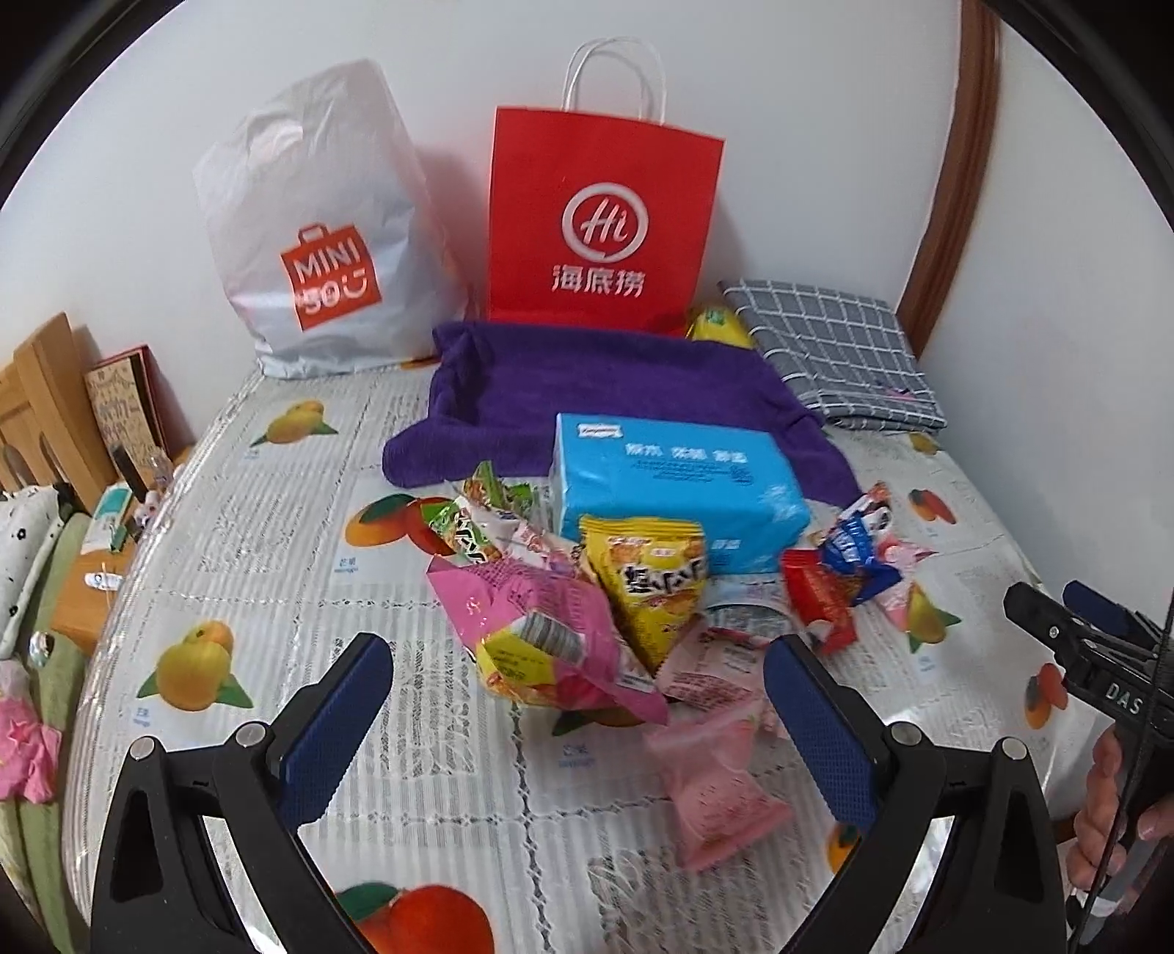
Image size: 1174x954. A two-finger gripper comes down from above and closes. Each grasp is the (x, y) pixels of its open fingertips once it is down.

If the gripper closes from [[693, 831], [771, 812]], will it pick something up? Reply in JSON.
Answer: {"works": false, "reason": "too_narrow"}

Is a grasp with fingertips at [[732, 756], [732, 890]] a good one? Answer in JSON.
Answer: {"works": false, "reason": "finger_hits_object"}

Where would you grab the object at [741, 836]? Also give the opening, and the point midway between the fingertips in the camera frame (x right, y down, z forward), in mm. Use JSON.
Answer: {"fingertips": [[627, 754], [794, 807]], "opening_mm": 90, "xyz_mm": [64, 128, 174]}

